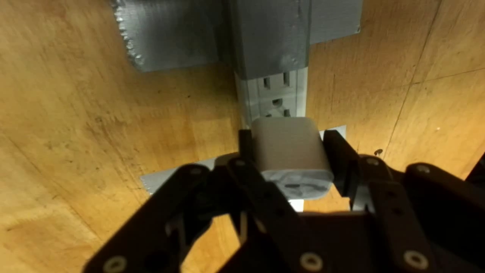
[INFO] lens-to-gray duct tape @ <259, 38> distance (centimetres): 15.1
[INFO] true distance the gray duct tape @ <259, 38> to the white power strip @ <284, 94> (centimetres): 4.3
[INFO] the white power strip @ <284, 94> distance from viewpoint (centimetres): 18.0
